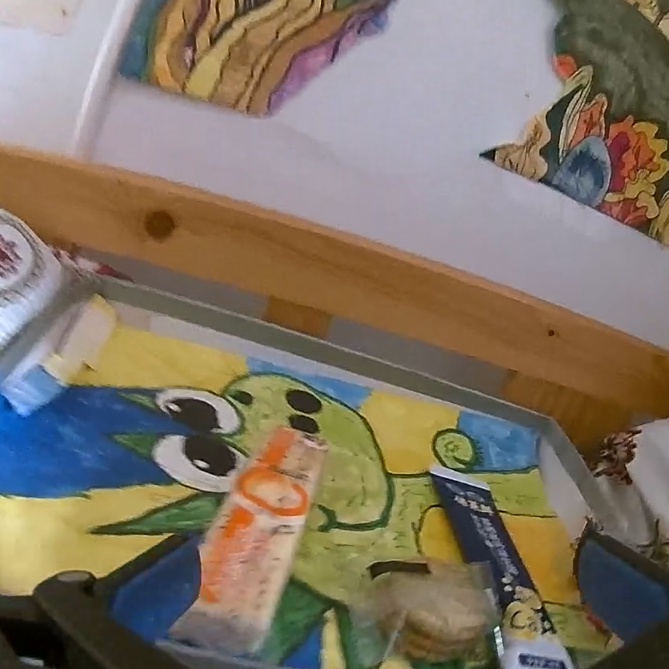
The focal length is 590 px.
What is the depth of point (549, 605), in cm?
29.2
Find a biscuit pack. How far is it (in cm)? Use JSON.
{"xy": [433, 609], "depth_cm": 24.2}
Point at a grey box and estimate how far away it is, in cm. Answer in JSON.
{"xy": [353, 362], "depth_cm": 40.7}
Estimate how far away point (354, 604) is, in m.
0.255
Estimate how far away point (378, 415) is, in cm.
40.1
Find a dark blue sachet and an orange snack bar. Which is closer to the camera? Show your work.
Dark blue sachet: pixel (502, 576), depth ≈ 28.8 cm
Orange snack bar: pixel (258, 546), depth ≈ 22.4 cm
Comparison: 22.4 < 28.8
Closer to the camera: orange snack bar
